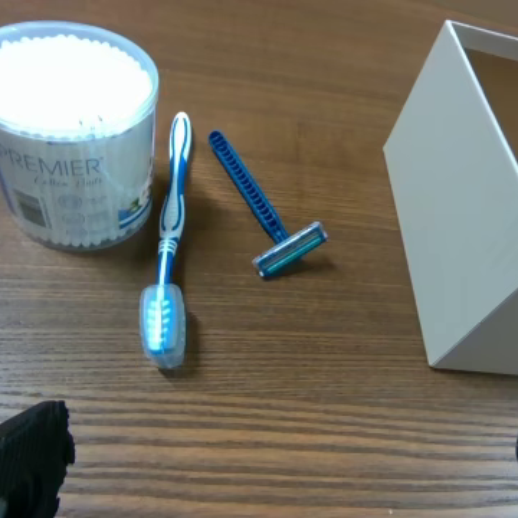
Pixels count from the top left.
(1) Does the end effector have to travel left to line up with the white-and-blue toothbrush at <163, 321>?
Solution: yes
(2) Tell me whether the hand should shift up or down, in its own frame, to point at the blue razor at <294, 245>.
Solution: In the gripper's own frame, pointing straight at the blue razor at <294, 245> requires the gripper to move down.
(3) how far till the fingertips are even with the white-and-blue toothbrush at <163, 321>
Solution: Close to 104 millimetres.
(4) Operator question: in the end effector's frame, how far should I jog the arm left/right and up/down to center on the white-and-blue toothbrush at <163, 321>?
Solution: You'd move 59 millimetres to the left and 44 millimetres down.
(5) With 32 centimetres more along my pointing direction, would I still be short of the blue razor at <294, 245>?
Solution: no
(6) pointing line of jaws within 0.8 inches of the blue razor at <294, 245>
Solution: no
